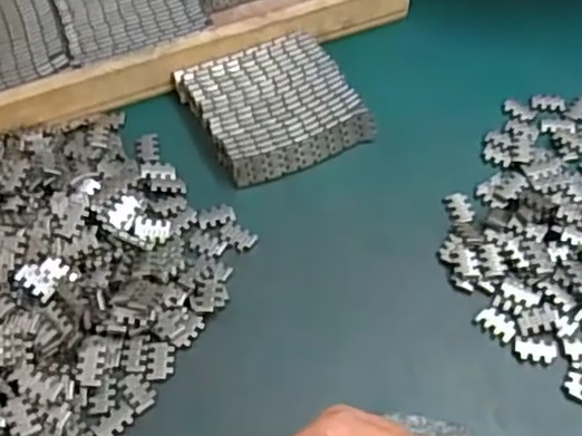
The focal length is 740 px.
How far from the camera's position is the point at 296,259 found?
0.397 metres

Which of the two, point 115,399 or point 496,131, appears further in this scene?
point 496,131

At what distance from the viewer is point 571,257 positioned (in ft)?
1.231

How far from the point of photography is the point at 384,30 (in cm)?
50.3

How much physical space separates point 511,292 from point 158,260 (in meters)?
0.182

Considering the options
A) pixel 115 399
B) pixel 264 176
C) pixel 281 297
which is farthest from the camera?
pixel 264 176

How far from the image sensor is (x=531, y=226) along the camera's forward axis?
0.391 meters

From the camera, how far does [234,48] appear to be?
46.2cm

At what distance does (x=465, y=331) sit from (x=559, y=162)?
0.124 m

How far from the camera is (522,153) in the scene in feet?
1.402

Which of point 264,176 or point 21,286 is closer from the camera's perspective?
point 21,286

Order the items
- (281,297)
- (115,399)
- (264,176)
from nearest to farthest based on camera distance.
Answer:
(115,399) → (281,297) → (264,176)

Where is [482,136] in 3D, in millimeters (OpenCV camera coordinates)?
(113, -48, 440)

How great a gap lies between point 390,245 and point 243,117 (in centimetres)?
11.4

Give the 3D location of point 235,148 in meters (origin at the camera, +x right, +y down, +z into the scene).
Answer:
(-0.031, -0.039, 0.419)

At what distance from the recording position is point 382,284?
15.21 inches

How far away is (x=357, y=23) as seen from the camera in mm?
485

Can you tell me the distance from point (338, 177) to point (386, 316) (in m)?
0.091

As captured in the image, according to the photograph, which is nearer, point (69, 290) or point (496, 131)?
point (69, 290)

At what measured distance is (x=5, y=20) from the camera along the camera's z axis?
467 mm

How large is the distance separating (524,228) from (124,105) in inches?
9.71

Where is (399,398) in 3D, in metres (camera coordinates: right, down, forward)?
(0.052, 0.086, 0.351)
